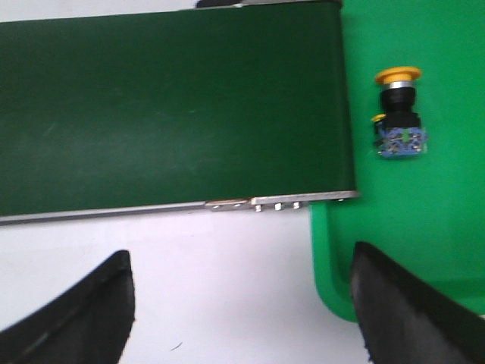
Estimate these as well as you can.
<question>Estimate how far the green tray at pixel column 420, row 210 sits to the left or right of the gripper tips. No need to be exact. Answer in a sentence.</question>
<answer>The arm's lateral step to align the jaws with the green tray at pixel column 420, row 210 is 16 cm to the right.</answer>
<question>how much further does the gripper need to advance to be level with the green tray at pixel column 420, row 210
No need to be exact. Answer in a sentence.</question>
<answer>Ignoring sideways offset, the green tray at pixel column 420, row 210 is ahead of the fingertips along the approach axis by 20 cm.</answer>
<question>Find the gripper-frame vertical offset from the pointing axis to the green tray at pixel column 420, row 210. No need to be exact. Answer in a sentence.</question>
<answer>The gripper's vertical error to the green tray at pixel column 420, row 210, expressed in its own frame, is 8 cm down.</answer>
